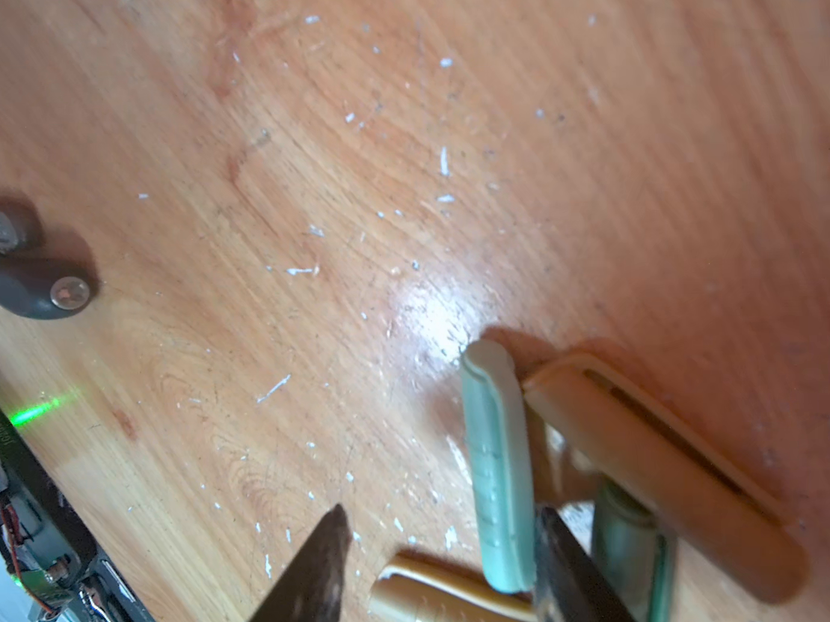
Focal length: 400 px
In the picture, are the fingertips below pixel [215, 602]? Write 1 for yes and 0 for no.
0.
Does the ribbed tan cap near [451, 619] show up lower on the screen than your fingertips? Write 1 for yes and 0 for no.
1.
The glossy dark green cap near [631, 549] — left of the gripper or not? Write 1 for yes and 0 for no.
0
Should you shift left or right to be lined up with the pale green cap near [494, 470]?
Pretty sure it's right.
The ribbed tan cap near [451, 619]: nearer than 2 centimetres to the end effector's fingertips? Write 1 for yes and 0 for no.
0
